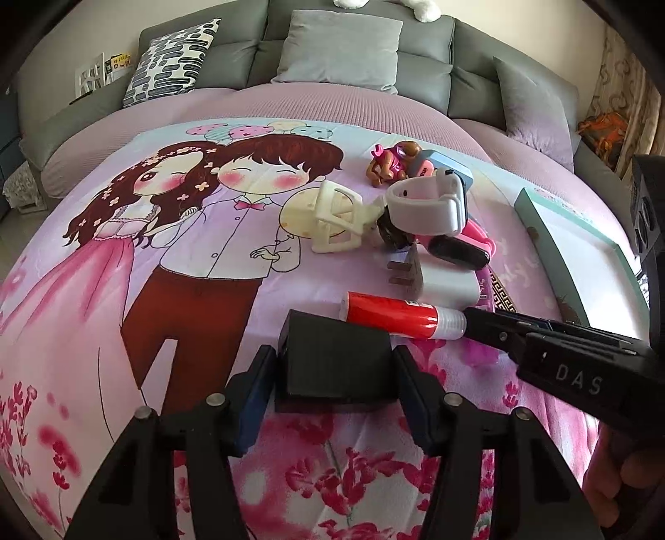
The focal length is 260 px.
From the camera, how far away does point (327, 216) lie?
158 mm

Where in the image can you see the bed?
(104,332)

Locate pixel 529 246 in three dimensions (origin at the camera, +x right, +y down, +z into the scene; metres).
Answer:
(0.219, -0.043, 0.217)

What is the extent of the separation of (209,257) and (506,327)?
0.19m

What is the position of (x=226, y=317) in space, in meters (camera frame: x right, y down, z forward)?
(-0.059, 0.018, 0.135)

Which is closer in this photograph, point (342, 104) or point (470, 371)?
point (470, 371)

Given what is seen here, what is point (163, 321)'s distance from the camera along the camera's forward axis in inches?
4.99

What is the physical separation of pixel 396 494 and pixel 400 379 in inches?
2.36

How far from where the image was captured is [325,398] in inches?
3.65

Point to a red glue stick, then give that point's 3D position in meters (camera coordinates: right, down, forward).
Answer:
(398, 318), at (0.035, 0.017, 0.127)

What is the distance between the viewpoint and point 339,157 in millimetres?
261

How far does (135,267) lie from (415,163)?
0.26 meters

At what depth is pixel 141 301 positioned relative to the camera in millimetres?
131

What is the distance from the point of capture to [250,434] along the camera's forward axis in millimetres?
71

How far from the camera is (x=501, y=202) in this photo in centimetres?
26.1

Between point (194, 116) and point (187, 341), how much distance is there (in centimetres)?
54.3

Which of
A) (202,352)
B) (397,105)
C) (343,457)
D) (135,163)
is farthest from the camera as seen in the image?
(397,105)

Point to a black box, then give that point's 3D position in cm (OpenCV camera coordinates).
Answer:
(335, 361), at (0.2, 3.1, 10.3)

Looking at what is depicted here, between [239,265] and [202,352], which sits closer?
[202,352]

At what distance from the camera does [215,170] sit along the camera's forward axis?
224mm
